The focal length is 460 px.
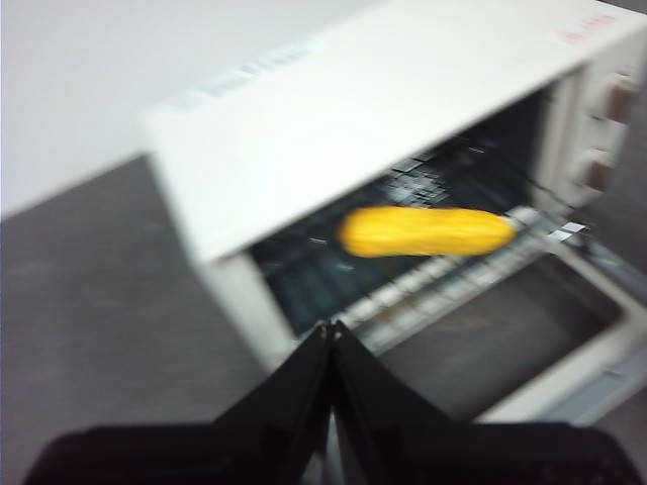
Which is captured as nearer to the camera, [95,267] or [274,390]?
[274,390]

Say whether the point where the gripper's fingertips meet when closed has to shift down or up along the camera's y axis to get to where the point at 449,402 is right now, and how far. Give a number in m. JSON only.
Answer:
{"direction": "down", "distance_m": 0.104}

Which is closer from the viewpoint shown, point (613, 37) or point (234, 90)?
point (613, 37)

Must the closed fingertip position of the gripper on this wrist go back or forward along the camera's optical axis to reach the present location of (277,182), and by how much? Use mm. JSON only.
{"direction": "forward", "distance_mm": 175}

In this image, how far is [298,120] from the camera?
0.338 meters

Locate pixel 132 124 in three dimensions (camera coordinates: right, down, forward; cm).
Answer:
(-30.4, -18.2, 70.7)

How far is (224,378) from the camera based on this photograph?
0.447 m

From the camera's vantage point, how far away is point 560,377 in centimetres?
34.2

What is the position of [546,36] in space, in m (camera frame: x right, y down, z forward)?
(0.157, -0.151, 0.337)

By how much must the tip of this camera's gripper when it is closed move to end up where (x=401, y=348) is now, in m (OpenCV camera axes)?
(0.065, 0.068, 0.305)

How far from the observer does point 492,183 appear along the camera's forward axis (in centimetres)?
47.6

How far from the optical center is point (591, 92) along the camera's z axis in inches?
13.54

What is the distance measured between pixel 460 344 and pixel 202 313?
0.272m

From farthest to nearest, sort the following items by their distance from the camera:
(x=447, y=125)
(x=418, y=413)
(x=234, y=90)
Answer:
(x=234, y=90), (x=447, y=125), (x=418, y=413)

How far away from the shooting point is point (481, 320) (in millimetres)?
429

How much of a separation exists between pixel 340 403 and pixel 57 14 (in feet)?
2.195

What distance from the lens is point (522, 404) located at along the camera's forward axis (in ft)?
1.106

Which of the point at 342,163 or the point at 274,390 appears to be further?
the point at 342,163

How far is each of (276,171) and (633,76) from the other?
28.2 centimetres

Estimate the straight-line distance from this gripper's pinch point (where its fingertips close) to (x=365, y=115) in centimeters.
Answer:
23.4

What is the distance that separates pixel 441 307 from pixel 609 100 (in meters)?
0.219

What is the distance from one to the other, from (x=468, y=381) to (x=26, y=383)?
0.456 meters

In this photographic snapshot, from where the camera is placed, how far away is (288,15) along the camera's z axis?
0.707 m

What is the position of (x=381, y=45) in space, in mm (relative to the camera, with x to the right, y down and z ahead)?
(42, -163, 381)

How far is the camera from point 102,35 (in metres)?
0.614

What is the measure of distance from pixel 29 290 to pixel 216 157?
16.21 inches

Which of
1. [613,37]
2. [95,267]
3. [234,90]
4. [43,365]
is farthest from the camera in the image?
[95,267]
